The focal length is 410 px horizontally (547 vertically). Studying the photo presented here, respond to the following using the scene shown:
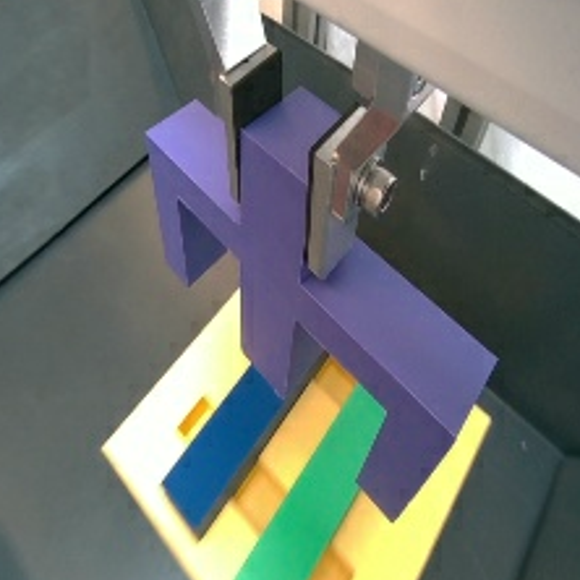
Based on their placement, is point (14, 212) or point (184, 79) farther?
point (184, 79)

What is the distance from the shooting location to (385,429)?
0.153m

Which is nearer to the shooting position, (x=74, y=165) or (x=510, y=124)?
(x=510, y=124)

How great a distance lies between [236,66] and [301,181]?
0.036 m

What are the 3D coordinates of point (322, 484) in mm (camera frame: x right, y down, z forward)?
(23, 105, 294)

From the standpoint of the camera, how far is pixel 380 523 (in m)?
0.309

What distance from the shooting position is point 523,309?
0.375 metres

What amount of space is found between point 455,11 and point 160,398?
32.6cm

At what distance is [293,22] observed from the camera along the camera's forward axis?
477 mm

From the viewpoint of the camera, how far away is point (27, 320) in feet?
1.391

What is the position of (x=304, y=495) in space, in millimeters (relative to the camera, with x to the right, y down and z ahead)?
(10, 110, 290)

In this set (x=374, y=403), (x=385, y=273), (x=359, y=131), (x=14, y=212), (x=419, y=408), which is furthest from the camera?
(x=14, y=212)

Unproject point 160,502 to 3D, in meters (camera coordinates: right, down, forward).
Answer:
(-0.099, 0.123, 0.305)

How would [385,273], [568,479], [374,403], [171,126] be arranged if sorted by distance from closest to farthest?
1. [385,273]
2. [171,126]
3. [374,403]
4. [568,479]

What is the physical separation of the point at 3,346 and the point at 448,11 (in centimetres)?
48.0

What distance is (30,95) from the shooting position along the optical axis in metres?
0.461

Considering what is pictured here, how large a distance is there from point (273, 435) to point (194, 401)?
0.071 m

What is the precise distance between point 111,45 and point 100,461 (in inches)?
15.25

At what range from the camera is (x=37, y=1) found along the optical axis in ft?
1.533

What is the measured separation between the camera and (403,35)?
0.071 metres

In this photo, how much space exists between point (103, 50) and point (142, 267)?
223 mm

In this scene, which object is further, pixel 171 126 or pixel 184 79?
pixel 184 79

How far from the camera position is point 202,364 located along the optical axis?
0.358 metres
